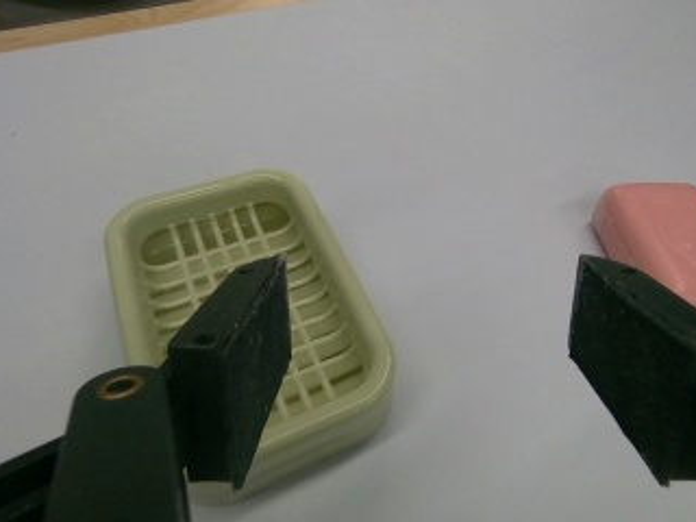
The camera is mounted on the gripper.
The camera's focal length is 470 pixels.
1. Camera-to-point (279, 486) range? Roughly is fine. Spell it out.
seven inches
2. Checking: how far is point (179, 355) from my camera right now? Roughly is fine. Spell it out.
three inches
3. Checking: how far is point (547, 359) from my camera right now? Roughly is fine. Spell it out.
eight inches
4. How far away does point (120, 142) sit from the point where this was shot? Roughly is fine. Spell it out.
eleven inches
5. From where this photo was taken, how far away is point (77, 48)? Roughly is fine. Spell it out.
thirteen inches
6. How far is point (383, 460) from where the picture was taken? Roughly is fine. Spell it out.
seven inches
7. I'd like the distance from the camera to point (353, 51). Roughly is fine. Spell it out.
thirteen inches
